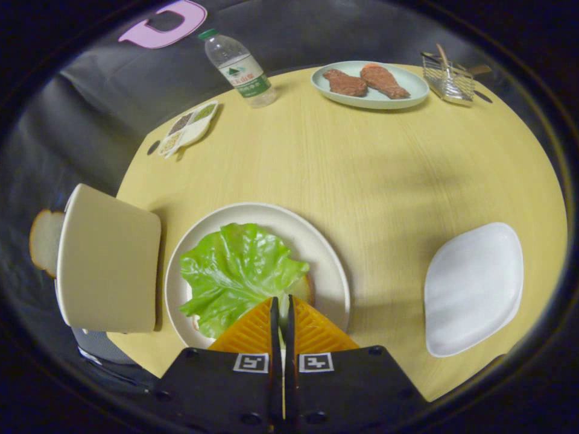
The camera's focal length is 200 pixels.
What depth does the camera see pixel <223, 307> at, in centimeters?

17.7 cm

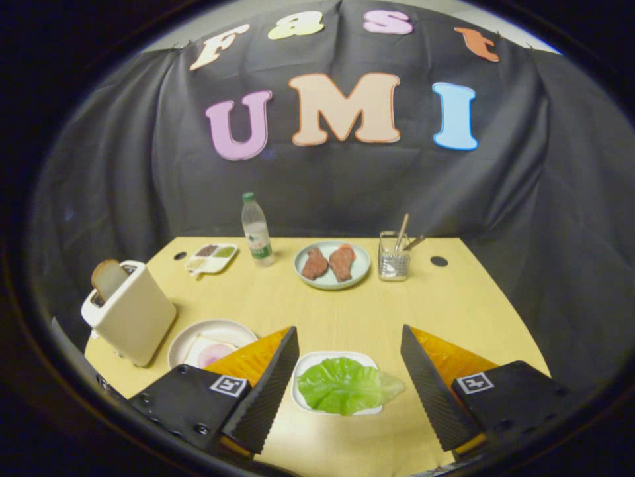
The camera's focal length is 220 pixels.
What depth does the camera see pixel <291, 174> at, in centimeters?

73.0 cm

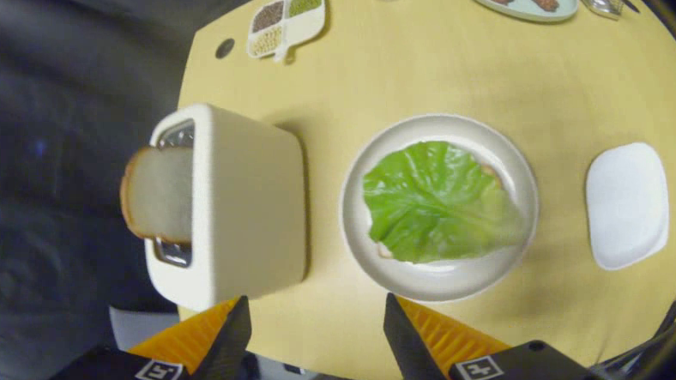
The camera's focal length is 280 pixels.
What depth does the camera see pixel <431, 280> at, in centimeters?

27.9 cm

